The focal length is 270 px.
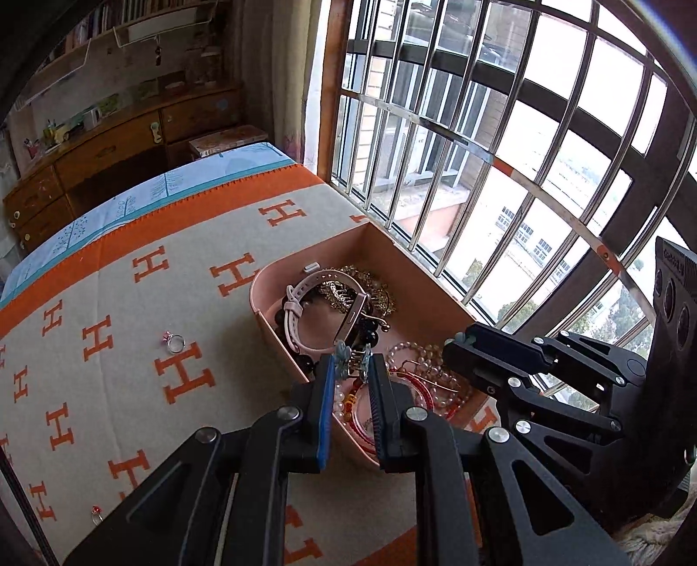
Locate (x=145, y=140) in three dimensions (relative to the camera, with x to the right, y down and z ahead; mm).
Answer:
(-762, -586, 666)

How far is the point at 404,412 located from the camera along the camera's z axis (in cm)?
7.9

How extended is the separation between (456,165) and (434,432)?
634 mm

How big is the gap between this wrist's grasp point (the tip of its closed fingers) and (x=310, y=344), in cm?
8.5

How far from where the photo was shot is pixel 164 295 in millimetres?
223

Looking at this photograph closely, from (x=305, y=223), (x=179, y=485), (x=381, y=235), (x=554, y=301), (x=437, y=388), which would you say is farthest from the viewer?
(x=554, y=301)

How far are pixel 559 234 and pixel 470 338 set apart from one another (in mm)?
440

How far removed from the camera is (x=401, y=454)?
66 mm

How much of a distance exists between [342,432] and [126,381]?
0.624 ft

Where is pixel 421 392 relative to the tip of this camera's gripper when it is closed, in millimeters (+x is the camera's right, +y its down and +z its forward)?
(55, 37, 52)

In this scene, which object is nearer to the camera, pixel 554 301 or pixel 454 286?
pixel 554 301

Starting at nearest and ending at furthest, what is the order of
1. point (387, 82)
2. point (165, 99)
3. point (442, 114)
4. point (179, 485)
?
point (179, 485) < point (442, 114) < point (387, 82) < point (165, 99)

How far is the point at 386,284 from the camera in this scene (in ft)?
0.836

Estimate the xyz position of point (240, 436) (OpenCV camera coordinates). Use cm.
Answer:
(-3.4, 4.5, 7.2)

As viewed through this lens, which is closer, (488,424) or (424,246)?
(488,424)

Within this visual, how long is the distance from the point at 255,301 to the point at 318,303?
0.212ft

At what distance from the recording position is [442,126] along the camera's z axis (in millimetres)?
504

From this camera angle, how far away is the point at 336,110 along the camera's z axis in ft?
2.580

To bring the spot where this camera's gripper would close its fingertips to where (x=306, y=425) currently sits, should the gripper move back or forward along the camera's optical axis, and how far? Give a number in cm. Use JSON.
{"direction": "back", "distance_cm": 5.5}

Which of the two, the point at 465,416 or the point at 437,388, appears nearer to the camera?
the point at 465,416

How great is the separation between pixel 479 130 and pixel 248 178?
47.9 cm

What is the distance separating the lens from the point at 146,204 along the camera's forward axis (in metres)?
0.315

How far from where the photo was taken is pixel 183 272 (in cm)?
24.3

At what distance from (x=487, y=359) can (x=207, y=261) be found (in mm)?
266

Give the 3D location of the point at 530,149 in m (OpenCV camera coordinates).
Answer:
(0.352, -0.281, 0.367)

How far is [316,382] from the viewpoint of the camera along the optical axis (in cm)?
9.8

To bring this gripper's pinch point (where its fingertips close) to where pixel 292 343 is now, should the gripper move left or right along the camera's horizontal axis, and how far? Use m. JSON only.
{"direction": "left", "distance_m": 0.037}
